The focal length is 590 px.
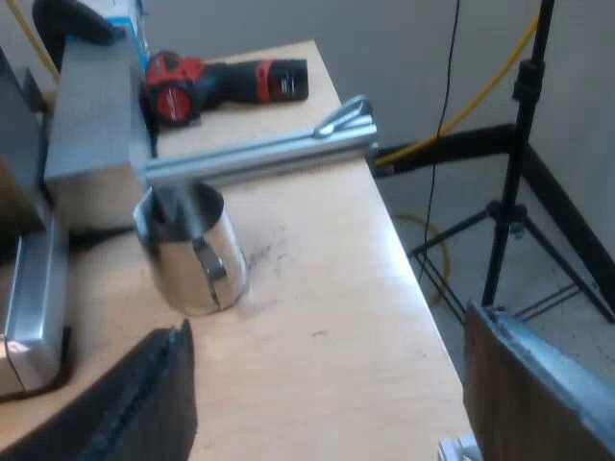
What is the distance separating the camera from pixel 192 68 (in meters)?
0.680

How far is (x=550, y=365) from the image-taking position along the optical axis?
9.1 cm

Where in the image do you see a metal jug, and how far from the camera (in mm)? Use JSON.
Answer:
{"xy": [192, 252], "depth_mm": 436}

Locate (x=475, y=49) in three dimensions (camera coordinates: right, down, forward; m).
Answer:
(0.391, -0.472, 1.456)

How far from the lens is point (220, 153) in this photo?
0.601m

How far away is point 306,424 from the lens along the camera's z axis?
0.419 meters

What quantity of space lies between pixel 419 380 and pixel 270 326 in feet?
0.419

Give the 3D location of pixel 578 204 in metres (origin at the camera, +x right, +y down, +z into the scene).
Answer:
(0.671, -0.094, 1.518)

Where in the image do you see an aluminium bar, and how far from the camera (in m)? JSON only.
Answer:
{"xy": [259, 154], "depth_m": 0.594}

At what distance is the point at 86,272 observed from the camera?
543 mm

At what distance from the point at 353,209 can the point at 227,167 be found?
0.136m

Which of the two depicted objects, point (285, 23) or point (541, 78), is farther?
point (285, 23)

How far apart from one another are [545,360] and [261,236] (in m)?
0.470

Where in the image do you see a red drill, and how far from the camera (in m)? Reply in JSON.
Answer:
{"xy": [221, 82], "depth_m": 0.689}

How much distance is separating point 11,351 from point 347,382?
0.801 ft

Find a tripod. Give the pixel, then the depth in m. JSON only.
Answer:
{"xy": [514, 192], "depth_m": 0.966}

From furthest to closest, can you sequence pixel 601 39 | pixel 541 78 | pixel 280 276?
pixel 601 39 > pixel 541 78 > pixel 280 276

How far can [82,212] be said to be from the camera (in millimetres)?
548

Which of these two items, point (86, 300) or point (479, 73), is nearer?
point (86, 300)

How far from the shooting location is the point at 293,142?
0.606 m

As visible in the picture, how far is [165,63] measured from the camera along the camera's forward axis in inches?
26.69
